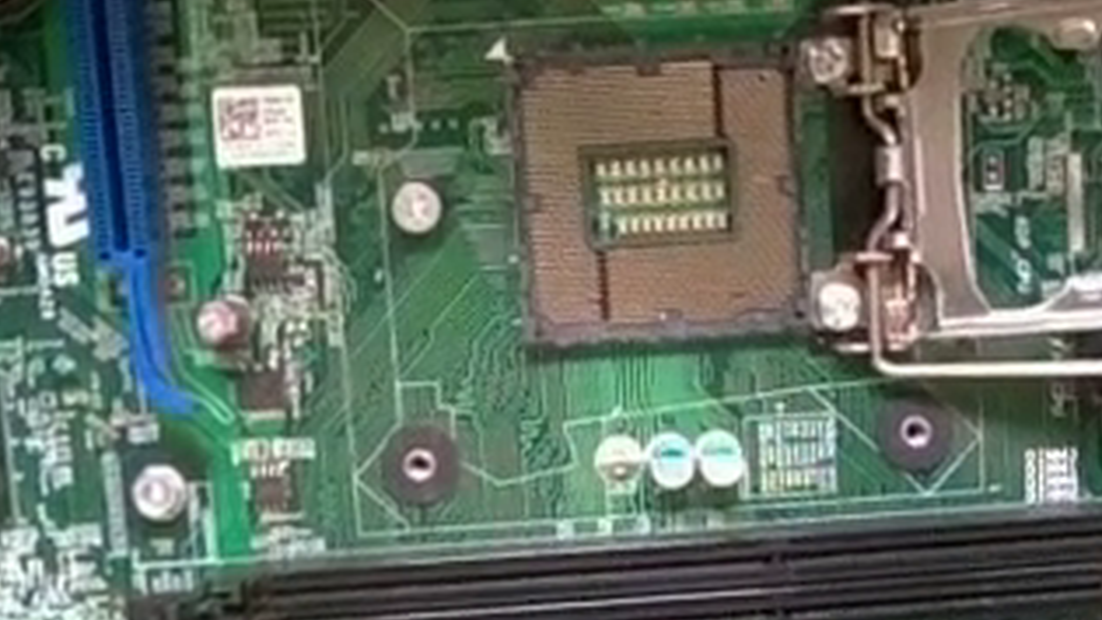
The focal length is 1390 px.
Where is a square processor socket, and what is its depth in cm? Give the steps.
Pixel: (652, 159)
Endpoints: (651, 57), (666, 340)
Size in pixels = √((666 − 651)² + (340 − 57)²) = 283 px
True size ≈ 4.1 cm
Depth = focal length × true size / size in pixels = 1390 × 4.1 / 283 = 20.1 cm
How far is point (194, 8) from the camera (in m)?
0.200
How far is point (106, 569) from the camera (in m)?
0.209
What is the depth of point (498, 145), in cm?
20.4
